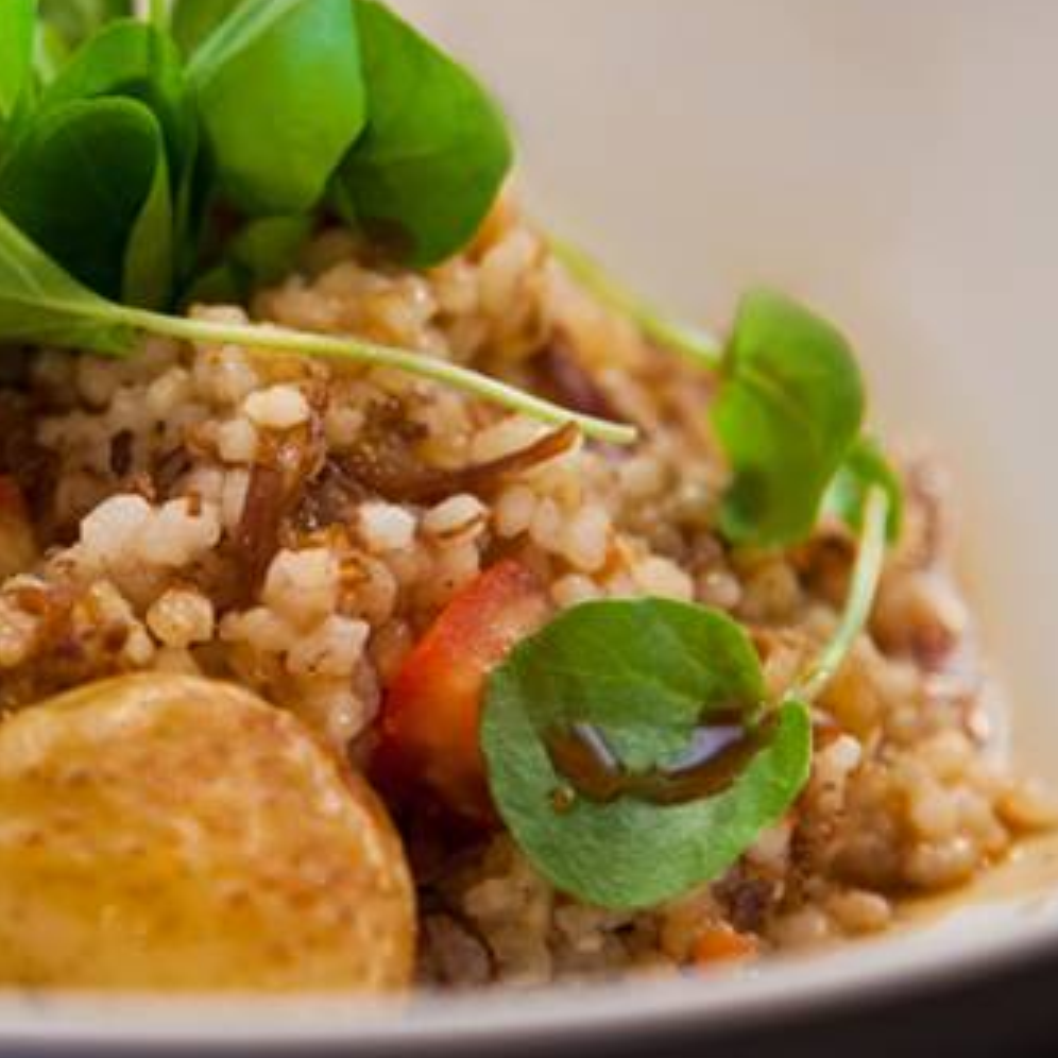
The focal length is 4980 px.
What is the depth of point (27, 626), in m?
0.322
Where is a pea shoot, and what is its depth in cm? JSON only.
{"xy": [141, 97], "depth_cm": 34.7}
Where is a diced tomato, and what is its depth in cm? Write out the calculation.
Position in the image: (454, 693)
Edge pixels: (412, 798), (505, 562)
Apparent size = sqrt((505 - 412)**2 + (798 - 562)**2) = 254 px
Actual size ~ 1.7 cm
Distance from the camera = focal length * actual size / apparent size = 4980 * 1.7 / 254 = 33.3 cm
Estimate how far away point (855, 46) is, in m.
0.427
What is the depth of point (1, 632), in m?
0.322
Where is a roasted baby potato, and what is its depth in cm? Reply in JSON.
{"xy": [167, 852], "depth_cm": 28.9}
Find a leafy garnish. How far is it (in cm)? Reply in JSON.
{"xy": [43, 301], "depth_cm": 33.8}
